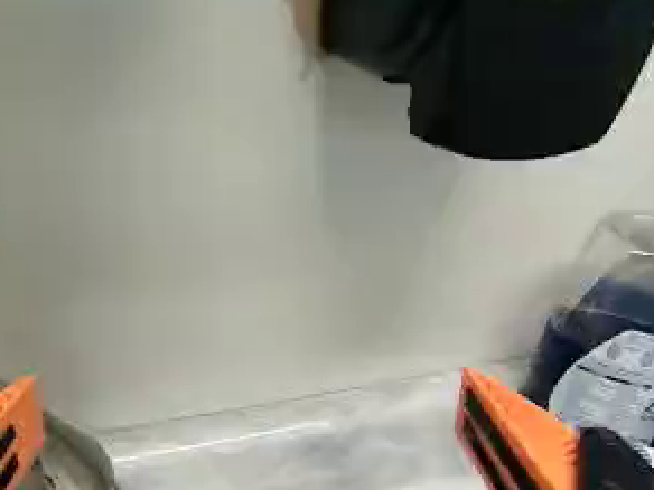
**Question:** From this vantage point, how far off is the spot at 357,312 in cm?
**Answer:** About 37.0 centimetres

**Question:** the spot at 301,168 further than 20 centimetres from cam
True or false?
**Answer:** True

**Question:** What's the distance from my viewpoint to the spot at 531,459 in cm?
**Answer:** About 14.1 centimetres

